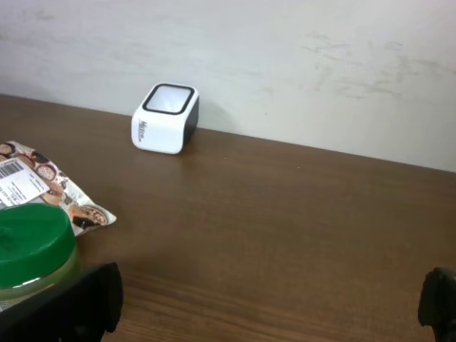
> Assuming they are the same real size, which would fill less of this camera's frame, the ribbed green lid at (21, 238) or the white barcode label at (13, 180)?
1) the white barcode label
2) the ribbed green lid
1) the white barcode label
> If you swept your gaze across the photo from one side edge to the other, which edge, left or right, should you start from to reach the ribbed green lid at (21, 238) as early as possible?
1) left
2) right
1) left
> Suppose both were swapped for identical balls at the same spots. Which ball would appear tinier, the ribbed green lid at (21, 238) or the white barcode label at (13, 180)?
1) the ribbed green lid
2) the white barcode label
2) the white barcode label
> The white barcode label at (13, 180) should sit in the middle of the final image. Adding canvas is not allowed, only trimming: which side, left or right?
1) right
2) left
1) right
